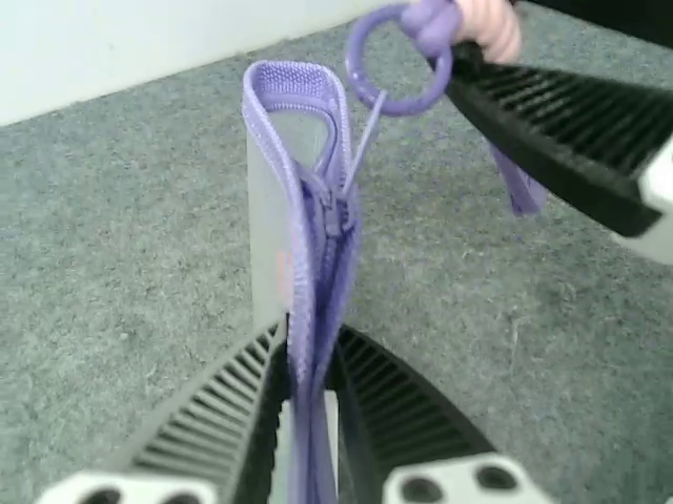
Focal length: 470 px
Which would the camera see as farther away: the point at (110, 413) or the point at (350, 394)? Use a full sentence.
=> Comparing the point at (110, 413) with the point at (350, 394), the object at greater depth is the point at (110, 413).
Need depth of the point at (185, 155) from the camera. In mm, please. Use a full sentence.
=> Looking through the camera, the point at (185, 155) is about 417 mm away.
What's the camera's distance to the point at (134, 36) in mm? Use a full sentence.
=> The point at (134, 36) lies at roughly 434 mm from the camera.
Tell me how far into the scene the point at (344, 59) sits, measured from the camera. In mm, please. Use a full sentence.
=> Seen from the camera, the point at (344, 59) lies at a depth of 488 mm.
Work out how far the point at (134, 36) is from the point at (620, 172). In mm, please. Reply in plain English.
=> Straight-line distance, the point at (134, 36) to the point at (620, 172): 456 mm.
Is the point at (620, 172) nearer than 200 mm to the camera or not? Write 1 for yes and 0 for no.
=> 1
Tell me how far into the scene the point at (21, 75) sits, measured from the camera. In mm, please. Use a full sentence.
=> From the viewpoint of this photo, the point at (21, 75) is 412 mm away.
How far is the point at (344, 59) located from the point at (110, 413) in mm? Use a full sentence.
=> The point at (344, 59) and the point at (110, 413) sit about 384 mm from each other.
